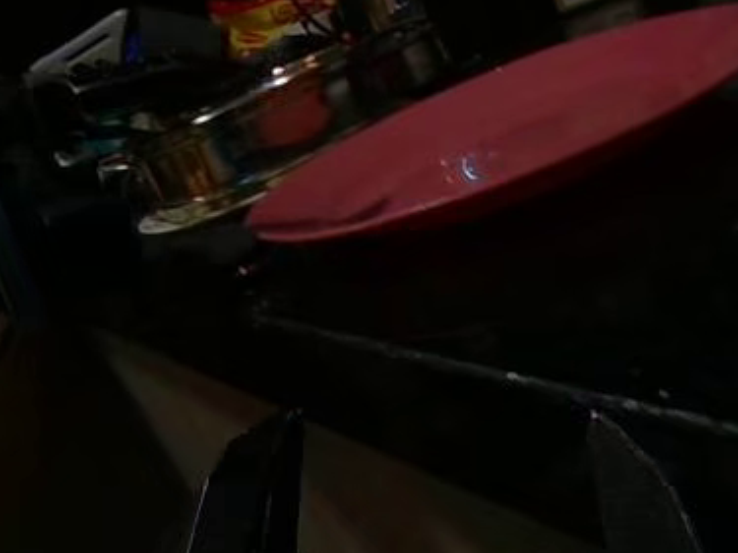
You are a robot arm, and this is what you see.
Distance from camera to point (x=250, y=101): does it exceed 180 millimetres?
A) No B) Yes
B
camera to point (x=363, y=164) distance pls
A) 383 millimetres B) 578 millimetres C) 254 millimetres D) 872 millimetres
A
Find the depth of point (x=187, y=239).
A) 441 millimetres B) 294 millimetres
A
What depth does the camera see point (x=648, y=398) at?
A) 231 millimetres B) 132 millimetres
B
